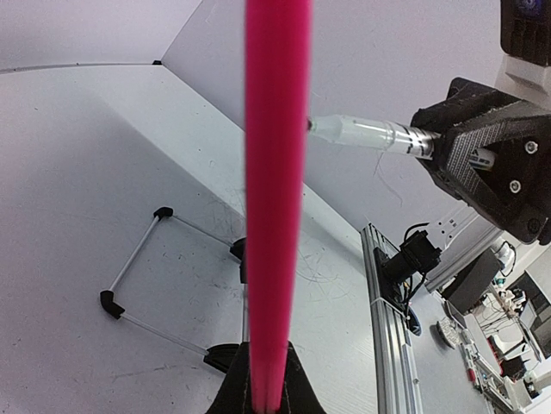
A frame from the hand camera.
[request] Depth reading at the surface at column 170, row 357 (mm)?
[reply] Roughly 213 millimetres.
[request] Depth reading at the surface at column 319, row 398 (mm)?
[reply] Roughly 275 millimetres.
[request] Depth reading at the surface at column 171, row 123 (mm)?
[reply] Roughly 507 millimetres.
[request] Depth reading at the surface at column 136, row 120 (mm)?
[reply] Roughly 432 millimetres.
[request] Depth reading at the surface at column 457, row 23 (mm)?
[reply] Roughly 524 millimetres.
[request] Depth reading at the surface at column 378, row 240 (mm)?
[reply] Roughly 756 millimetres.
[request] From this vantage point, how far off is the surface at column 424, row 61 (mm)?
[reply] Somewhere near 586 millimetres.
